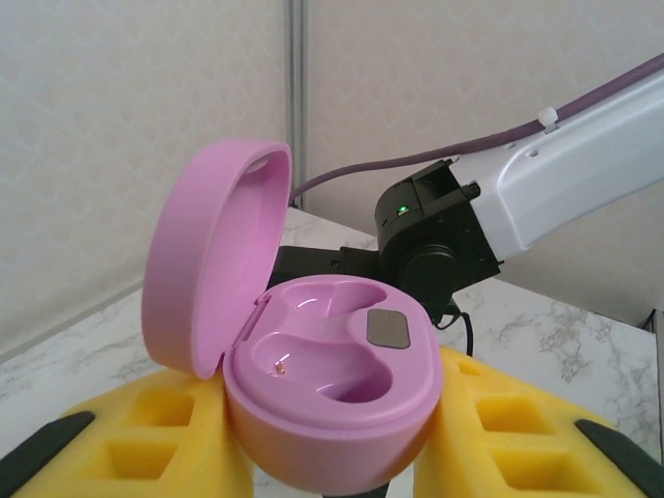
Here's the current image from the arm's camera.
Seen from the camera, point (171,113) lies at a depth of 636 mm.
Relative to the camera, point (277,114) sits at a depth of 854 mm.
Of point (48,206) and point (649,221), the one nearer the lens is point (48,206).
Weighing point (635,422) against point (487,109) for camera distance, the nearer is point (635,422).
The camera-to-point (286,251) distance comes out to 292 mm.
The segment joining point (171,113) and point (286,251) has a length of 459 mm.
